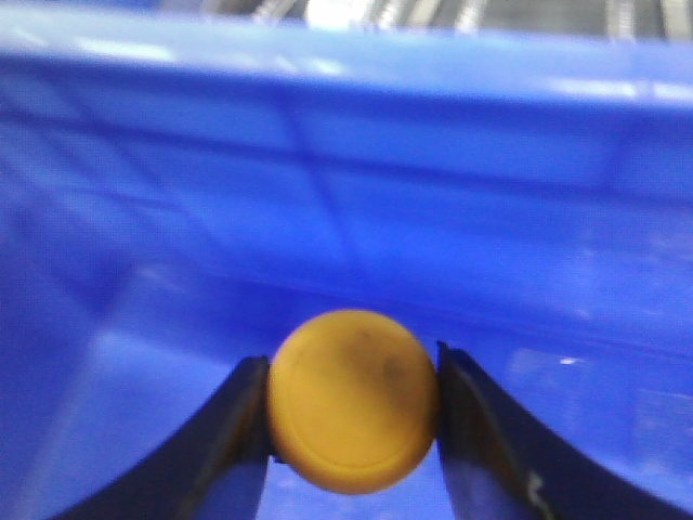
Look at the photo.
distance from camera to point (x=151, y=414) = 0.231m
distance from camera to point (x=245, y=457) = 0.090m
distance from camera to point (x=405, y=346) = 0.107m
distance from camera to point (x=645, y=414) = 0.196m
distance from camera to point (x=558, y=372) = 0.207m
